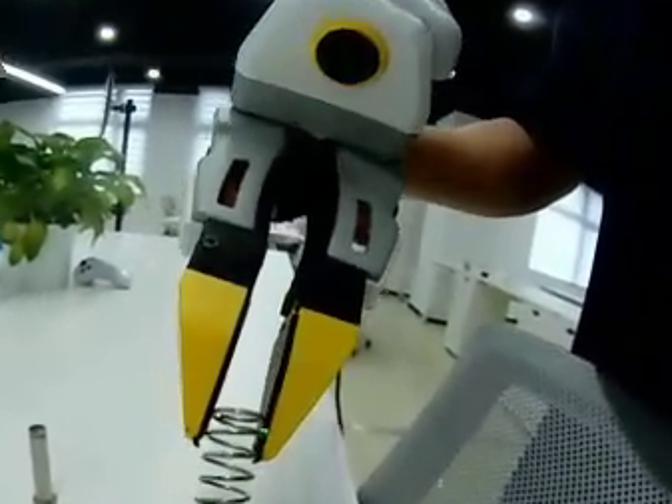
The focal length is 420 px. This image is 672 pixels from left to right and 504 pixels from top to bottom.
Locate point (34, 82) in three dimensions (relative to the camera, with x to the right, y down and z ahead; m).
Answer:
(-3.516, -2.422, 4.072)

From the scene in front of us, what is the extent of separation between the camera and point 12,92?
4.122m

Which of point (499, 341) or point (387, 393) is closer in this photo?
point (499, 341)

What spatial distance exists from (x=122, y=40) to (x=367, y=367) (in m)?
4.145

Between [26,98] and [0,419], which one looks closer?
[0,419]

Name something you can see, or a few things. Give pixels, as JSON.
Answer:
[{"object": "spring", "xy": [224, 499]}]

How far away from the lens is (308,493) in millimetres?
272

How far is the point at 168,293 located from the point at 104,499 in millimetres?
609

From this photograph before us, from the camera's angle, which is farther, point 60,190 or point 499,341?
point 60,190

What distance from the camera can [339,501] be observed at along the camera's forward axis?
271 millimetres

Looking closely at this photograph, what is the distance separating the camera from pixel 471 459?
0.255 m

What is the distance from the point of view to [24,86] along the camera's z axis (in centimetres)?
415.1

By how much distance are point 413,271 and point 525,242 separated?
5.199 ft

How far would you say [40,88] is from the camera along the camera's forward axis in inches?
167.90

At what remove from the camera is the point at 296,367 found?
11.7 cm

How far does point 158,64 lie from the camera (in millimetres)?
4343

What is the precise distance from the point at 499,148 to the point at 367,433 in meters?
1.951

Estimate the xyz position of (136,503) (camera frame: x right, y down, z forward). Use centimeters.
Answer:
(-12.2, 15.9, 21.2)
